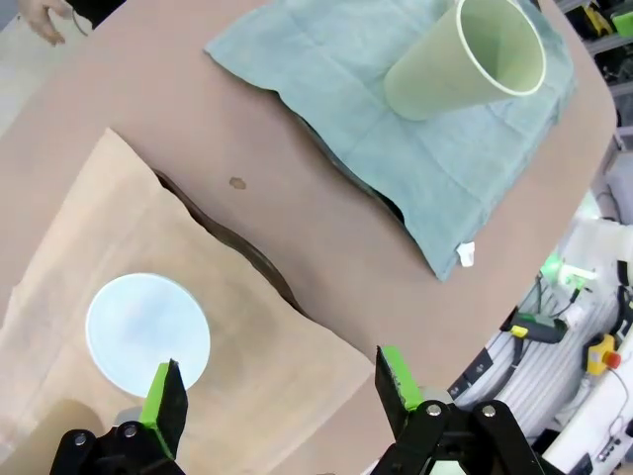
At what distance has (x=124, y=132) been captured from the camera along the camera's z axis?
307 millimetres

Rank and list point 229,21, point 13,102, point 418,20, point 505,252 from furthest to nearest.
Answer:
1. point 13,102
2. point 505,252
3. point 418,20
4. point 229,21

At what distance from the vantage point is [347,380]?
1.255ft

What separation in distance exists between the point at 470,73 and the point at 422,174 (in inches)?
6.36

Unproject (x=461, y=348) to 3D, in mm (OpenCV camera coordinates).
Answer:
(192, 130, 411)

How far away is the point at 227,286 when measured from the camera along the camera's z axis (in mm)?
336

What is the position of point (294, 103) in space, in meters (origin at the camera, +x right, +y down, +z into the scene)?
(-0.014, -0.134, 0.322)

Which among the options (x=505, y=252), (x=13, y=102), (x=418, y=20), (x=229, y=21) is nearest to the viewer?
(x=229, y=21)

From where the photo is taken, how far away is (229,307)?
1.112 feet

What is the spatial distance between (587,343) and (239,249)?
0.863m

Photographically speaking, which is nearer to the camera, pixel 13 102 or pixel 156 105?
pixel 156 105

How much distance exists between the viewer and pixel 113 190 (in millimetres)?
296

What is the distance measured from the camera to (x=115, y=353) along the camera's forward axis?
10.83 inches

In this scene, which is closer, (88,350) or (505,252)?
(88,350)

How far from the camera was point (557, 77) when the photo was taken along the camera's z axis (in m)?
0.385

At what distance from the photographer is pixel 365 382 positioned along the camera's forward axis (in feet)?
1.274

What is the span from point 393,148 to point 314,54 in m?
0.127

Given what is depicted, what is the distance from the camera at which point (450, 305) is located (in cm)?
40.0

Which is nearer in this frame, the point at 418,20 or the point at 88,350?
the point at 88,350

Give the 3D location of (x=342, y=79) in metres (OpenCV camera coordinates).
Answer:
(0.035, -0.169, 0.340)

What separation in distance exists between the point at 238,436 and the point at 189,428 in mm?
56

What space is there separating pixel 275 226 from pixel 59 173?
0.757ft

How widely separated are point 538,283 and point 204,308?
0.617m
